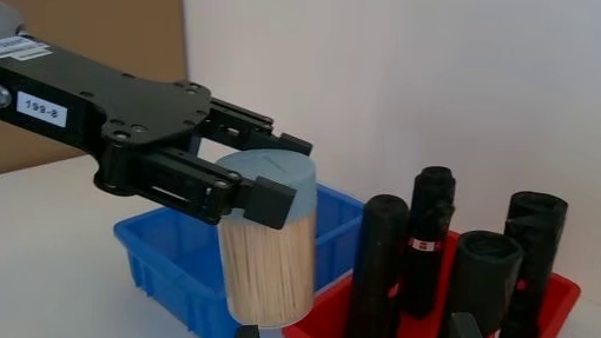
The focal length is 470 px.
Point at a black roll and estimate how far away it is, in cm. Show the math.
Location: (374, 312)
Opposite edges: (352, 278), (396, 284)
Apparent size = √((396 − 352)² + (284 − 278)²) = 44 px
True size ≈ 3.6 cm
Depth = focal length × true size / apparent size = 470 × 3.6 / 44 = 38.5 cm
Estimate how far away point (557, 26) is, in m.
0.467
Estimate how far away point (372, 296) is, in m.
0.378
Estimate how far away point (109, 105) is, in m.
0.192
